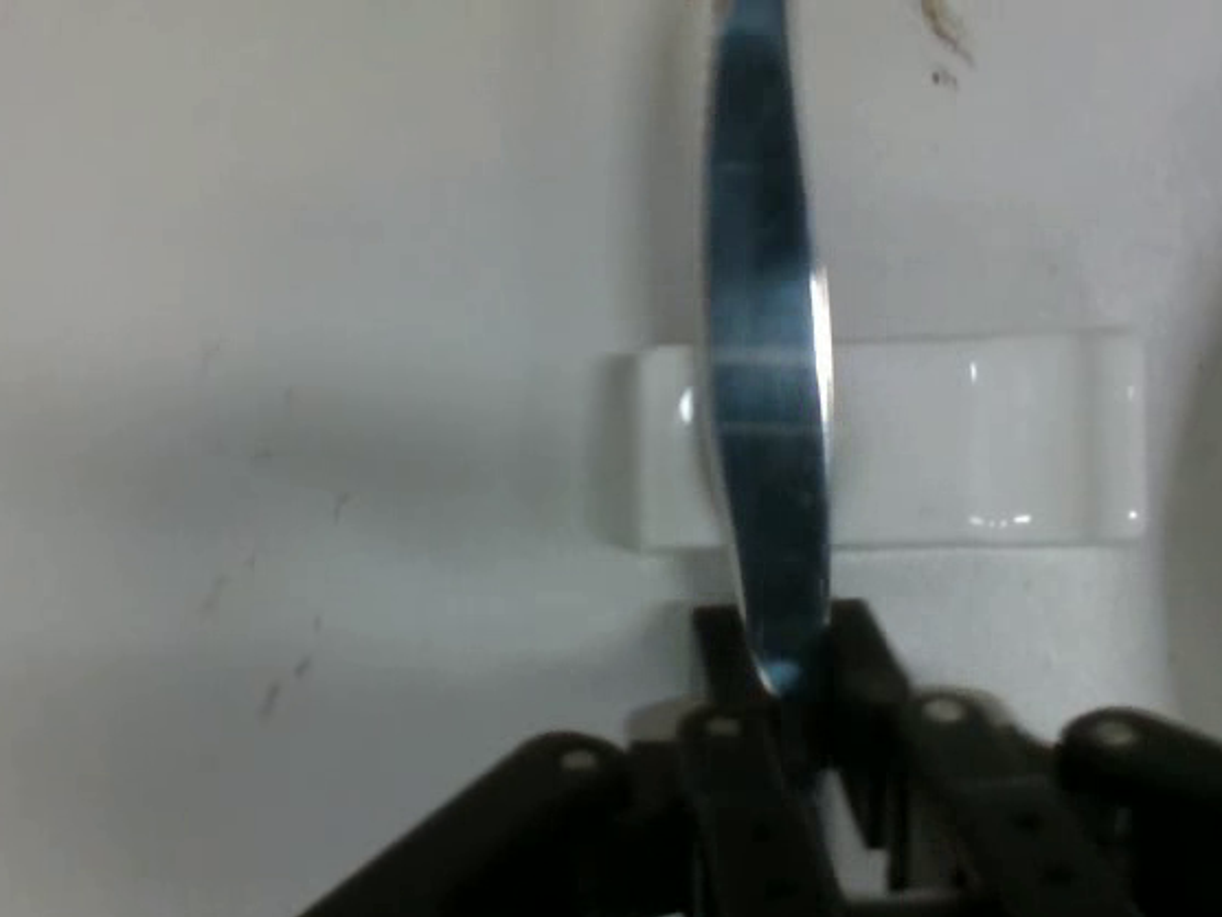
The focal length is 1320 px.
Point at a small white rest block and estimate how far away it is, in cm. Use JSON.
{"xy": [997, 439], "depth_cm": 19.3}
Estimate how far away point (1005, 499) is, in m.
0.193
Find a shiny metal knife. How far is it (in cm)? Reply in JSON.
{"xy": [768, 295], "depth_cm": 17.1}
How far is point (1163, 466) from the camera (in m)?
0.206
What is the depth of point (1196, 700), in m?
0.206
